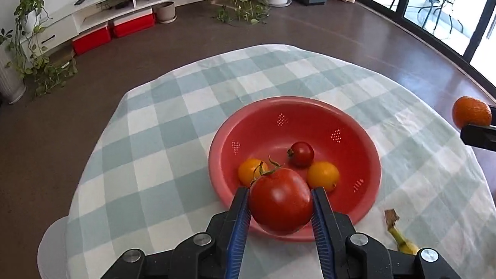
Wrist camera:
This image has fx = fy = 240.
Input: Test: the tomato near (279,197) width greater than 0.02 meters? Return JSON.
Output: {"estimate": true}
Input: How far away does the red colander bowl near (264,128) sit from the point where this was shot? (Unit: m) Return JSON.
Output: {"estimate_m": 0.322}
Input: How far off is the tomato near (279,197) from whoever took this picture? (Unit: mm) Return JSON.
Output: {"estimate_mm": 105}
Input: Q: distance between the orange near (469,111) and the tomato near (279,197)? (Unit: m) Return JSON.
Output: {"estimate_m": 0.167}
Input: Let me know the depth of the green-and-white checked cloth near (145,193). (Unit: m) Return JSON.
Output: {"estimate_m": 0.267}
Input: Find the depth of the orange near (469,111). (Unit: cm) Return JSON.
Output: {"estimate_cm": 14.6}
